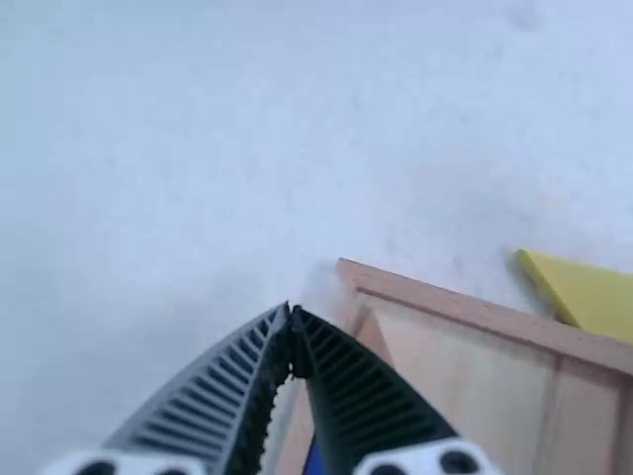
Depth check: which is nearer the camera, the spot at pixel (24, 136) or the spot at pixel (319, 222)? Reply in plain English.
The nearer one is the spot at pixel (319, 222).
